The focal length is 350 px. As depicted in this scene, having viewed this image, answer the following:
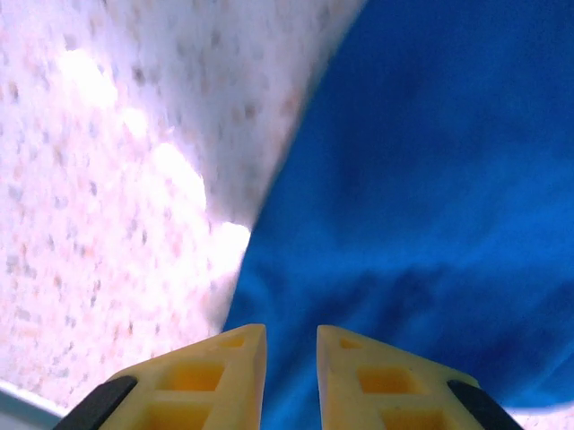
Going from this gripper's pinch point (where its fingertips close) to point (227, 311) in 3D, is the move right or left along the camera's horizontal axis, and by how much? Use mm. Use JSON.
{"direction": "left", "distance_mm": 23}

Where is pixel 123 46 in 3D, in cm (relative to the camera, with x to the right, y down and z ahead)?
(-3.7, -3.8, 7.8)

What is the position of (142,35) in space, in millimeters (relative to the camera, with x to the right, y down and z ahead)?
(-32, -40, 77)

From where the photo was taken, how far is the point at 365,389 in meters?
0.071

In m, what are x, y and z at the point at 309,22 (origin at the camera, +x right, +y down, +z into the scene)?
(0.005, -0.043, 0.078)

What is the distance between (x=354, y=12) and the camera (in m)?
0.077

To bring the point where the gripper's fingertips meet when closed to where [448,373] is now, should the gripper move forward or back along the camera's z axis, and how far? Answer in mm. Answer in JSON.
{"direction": "back", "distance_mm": 28}

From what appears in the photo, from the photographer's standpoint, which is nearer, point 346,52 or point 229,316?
point 346,52

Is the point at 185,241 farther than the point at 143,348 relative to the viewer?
No

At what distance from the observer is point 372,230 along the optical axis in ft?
0.355

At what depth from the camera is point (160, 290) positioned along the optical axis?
11.9 cm

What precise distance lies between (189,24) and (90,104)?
0.104 ft

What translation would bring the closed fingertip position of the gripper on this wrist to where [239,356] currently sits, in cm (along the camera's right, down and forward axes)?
(-1.1, -0.5, -2.2)

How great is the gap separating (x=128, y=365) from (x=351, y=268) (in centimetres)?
9.9

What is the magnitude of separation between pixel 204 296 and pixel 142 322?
28mm

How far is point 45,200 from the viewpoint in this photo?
0.098 metres

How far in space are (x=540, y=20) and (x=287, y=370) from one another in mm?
140

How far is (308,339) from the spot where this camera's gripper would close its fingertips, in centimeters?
4.7

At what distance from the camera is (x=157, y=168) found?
0.312 ft

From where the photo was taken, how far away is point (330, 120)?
90mm

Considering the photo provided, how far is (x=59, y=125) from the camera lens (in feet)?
0.286

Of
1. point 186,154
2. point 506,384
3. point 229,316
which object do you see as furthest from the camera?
point 506,384

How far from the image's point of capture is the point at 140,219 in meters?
0.103

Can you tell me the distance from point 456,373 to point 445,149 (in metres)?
0.057

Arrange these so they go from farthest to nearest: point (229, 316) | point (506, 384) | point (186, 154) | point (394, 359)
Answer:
point (506, 384)
point (229, 316)
point (186, 154)
point (394, 359)

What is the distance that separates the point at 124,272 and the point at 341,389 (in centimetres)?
8.4

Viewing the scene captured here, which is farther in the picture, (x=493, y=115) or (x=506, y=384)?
(x=506, y=384)
